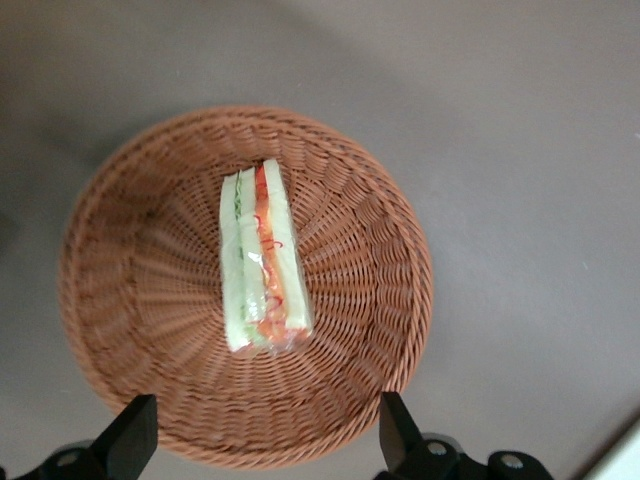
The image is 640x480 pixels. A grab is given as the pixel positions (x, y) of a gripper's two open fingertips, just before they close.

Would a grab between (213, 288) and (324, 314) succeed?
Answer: Yes

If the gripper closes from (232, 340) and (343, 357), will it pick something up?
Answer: No

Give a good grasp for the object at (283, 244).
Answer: [[203, 312], [333, 282]]

